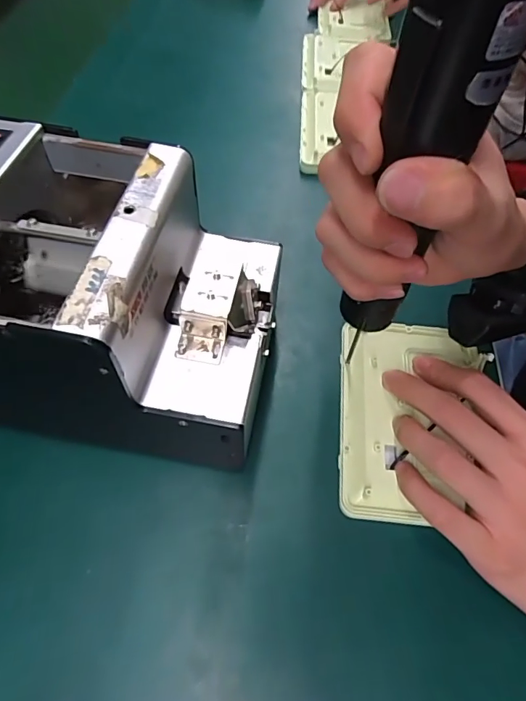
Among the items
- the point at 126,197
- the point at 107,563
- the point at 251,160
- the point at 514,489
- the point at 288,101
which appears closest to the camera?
the point at 126,197

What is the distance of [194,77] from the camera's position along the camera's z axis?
0.53 meters

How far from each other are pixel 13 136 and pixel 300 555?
0.924 feet

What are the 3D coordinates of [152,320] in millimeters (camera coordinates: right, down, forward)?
(-61, -20, 265)

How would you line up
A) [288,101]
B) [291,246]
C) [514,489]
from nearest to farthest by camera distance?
[514,489]
[291,246]
[288,101]

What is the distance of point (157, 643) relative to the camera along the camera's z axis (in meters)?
0.27

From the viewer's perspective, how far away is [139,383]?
24.5 cm

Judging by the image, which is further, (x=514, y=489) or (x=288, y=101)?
(x=288, y=101)

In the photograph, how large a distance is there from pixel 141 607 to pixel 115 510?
0.05m

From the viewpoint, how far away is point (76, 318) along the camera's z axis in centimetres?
18.8

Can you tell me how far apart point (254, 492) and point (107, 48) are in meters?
0.57

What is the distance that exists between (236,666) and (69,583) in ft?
0.33

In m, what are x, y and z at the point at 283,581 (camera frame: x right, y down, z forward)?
(0.013, 0.124, 0.282)

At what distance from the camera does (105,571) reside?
28.3cm

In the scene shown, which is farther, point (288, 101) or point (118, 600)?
point (288, 101)

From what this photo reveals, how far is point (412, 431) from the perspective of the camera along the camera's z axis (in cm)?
27.5

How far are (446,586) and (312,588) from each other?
0.247ft

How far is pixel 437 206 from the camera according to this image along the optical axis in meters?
0.16

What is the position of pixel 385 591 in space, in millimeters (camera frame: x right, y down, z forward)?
(70, 130, 280)

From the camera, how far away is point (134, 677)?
0.848 feet

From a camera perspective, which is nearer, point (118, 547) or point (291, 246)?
point (118, 547)

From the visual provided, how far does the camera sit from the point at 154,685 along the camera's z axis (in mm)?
257

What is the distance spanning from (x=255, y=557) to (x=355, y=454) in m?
0.08
